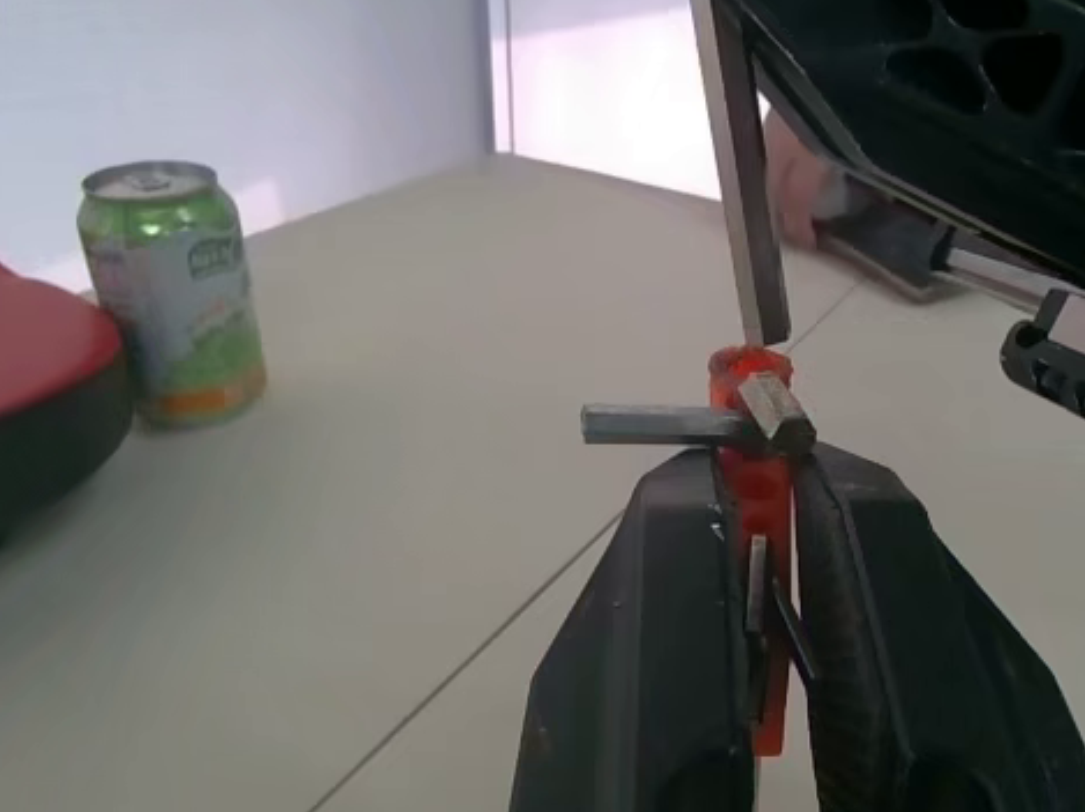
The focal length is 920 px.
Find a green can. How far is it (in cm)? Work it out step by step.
Position in the image: (156, 223)
Endpoints: (146, 163), (198, 424)
Size in the image = sqrt((198 - 146)^2 + (424 - 163)^2) = 266 px
Physical size: about 12.5 cm
Distance from the camera = focal length * physical size / size in the image = 920 * 12.5 / 266 = 43.2 cm
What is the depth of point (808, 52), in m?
0.08
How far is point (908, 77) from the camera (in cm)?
8.1
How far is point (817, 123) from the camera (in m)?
0.09
